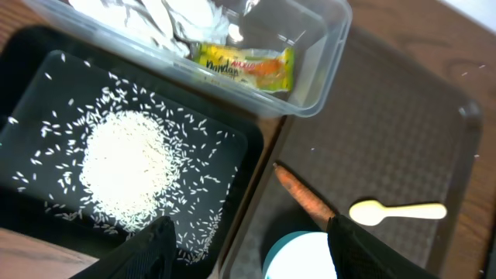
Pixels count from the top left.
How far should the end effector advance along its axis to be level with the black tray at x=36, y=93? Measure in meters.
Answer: 0.195 meters
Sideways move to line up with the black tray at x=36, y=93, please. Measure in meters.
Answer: 0.232 meters to the left
